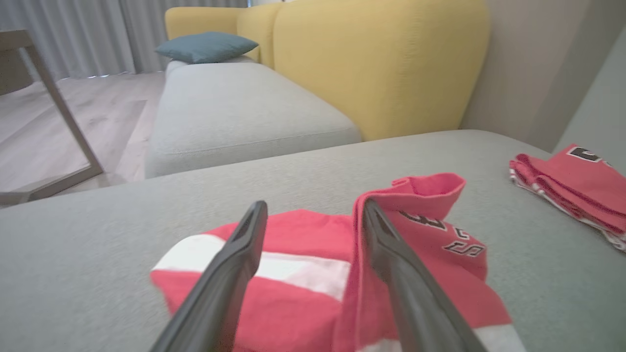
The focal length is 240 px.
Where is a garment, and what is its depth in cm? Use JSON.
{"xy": [316, 307], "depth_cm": 14.5}
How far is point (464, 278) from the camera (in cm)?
13.3
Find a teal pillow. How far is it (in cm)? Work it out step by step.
Pixel: (212, 47)
Opposite edges: (156, 49), (257, 45)
Apparent size = √((257 − 156)² + (49 − 45)²) = 101 px
Real size ≈ 63.5 cm
Distance from the camera = focal length × real size / apparent size = 240 × 63.5 / 101 = 150.9 cm
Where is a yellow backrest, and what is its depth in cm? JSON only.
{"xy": [385, 56], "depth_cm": 59.6}
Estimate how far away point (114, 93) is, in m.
2.118
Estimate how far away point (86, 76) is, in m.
2.688
